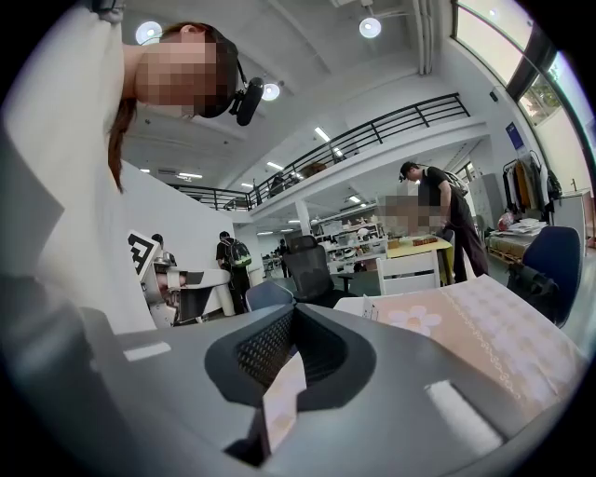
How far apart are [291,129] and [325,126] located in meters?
1.445

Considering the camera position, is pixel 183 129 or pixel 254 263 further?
pixel 254 263

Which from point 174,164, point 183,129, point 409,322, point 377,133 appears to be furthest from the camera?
point 174,164

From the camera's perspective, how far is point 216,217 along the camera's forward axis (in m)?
2.911

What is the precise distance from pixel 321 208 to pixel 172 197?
525.7 cm

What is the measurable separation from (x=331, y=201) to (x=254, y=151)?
12.588 ft

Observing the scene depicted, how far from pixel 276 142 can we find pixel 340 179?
3.105m

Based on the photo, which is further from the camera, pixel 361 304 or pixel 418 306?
pixel 361 304

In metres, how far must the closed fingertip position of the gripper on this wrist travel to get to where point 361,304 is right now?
0.596

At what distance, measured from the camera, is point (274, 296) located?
3.549 feet

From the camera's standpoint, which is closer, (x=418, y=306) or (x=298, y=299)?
(x=418, y=306)

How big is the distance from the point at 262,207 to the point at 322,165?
2504 mm

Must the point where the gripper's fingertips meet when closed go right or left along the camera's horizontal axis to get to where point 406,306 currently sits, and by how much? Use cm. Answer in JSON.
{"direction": "right", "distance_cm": 41.6}

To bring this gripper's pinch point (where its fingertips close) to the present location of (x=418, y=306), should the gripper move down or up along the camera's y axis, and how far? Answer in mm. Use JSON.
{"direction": "down", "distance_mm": 206}

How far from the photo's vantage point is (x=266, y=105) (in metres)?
4.035

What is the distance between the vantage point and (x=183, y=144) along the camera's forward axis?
406.2cm

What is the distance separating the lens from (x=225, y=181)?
6.613m

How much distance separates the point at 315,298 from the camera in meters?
1.425

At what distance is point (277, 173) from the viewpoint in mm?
4639

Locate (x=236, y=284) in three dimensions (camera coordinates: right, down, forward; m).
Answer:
(-1.132, 0.916, 2.401)

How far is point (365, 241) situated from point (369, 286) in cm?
112.7

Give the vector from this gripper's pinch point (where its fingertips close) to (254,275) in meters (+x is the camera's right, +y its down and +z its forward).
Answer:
(-0.934, 0.835, 2.865)

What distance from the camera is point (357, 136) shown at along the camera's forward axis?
3.075 metres

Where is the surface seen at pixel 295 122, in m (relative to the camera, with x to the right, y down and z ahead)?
(-0.054, -3.847, 4.042)

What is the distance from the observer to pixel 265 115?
4.245 metres

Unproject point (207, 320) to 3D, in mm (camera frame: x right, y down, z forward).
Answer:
(-1493, 1425, 1882)

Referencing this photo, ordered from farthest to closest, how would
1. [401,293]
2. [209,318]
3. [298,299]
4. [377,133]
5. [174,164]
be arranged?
[174,164], [377,133], [209,318], [298,299], [401,293]
